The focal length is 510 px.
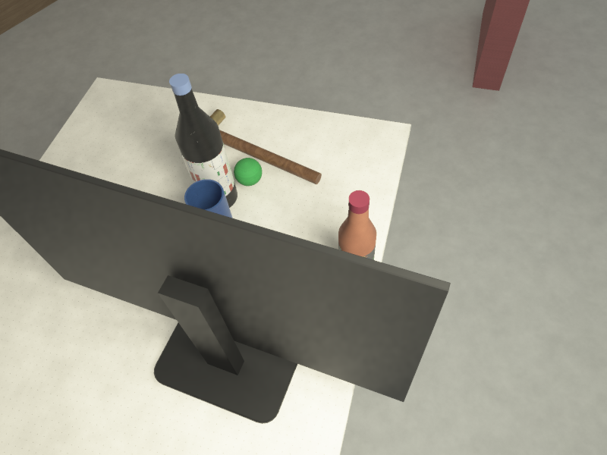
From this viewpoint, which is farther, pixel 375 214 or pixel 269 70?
pixel 269 70

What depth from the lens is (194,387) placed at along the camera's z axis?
2.681 feet

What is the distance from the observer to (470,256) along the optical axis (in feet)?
6.093

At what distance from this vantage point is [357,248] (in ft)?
2.575

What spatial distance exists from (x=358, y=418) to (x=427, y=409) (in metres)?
0.216

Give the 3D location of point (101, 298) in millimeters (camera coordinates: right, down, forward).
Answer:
(-366, 128, 925)

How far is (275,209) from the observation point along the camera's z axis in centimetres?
100.6

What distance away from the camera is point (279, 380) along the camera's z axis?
0.814m

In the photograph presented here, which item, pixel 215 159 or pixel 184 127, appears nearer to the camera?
pixel 184 127

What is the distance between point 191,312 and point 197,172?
0.354 meters

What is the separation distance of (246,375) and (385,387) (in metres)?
0.249

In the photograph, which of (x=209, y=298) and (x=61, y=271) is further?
(x=61, y=271)

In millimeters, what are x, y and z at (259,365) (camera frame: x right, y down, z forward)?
(-72, 224, 830)

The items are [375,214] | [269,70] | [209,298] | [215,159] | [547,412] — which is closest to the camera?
[209,298]

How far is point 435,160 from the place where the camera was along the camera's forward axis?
210.7cm

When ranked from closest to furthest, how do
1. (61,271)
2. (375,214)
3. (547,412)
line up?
(61,271) < (375,214) < (547,412)

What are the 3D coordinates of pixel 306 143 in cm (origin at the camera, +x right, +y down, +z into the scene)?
(0.6, -17.9, 109.4)

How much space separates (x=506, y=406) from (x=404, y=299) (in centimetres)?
134.0

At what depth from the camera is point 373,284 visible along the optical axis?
1.453 ft

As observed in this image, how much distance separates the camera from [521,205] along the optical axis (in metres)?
1.963

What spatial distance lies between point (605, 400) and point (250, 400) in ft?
4.227

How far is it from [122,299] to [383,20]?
2275 mm

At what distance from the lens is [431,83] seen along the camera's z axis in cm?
235.0
